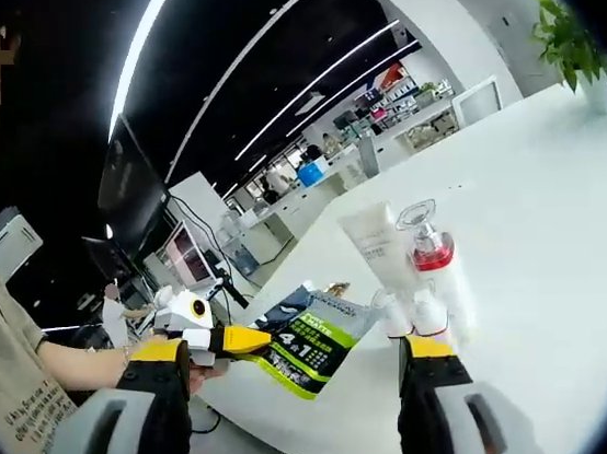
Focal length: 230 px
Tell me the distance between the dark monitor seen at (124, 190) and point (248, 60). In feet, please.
9.3 ft
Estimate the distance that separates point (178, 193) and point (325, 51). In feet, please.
13.2 ft
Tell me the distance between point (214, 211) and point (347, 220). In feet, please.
15.2 ft
